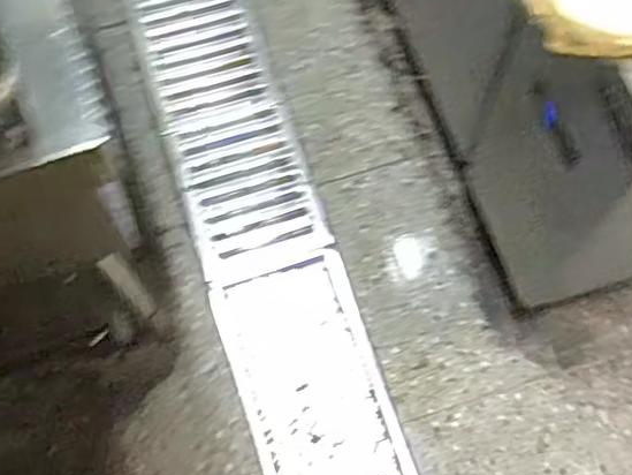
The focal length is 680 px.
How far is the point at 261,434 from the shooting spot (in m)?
1.319

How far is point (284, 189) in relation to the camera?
154.5 cm

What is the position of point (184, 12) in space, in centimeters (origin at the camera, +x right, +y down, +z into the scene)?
(-32.1, -54.2, 177.1)

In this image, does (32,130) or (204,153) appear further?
(204,153)

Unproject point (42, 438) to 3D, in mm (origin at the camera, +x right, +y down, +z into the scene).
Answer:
(-522, 385, 1271)

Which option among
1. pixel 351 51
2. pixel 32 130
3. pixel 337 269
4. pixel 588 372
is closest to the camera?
pixel 32 130

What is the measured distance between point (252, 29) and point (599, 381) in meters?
1.147

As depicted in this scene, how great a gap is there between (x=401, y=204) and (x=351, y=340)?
0.317m

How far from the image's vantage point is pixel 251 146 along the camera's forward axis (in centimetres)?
159.1

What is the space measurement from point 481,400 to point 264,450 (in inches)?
17.55

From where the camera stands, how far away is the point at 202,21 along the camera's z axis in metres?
1.759

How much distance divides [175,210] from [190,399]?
16.75 inches

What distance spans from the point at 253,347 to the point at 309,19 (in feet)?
2.755

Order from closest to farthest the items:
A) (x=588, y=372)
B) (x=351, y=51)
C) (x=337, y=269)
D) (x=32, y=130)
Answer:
(x=32, y=130)
(x=588, y=372)
(x=337, y=269)
(x=351, y=51)

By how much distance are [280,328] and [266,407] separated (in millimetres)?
173

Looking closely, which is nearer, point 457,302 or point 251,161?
point 457,302

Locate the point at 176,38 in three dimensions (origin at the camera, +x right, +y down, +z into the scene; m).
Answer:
(-0.335, -0.470, 1.736)

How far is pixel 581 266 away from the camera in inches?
49.57

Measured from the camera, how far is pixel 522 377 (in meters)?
1.329

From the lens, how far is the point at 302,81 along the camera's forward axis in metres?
1.575

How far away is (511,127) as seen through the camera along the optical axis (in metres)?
1.135

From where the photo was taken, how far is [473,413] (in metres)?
1.310

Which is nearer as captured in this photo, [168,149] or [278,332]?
[278,332]
